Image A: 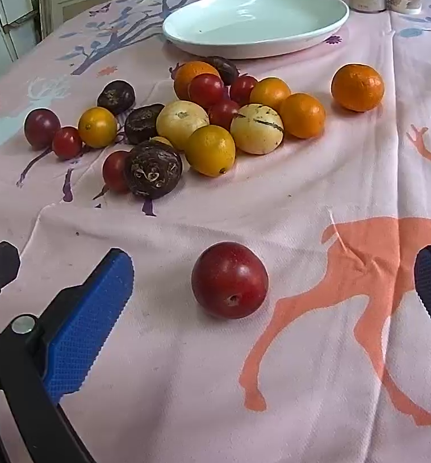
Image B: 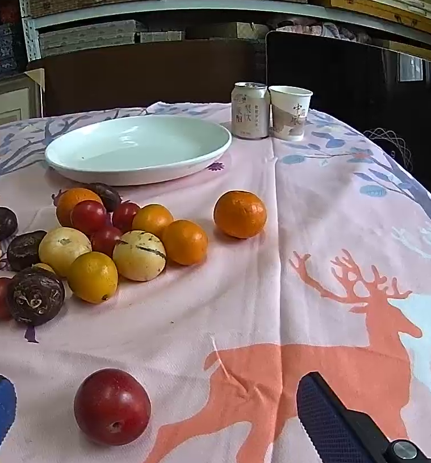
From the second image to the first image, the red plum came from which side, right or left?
left
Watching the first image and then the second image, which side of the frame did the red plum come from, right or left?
right
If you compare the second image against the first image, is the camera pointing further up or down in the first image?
down
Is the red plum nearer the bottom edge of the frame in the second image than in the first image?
yes
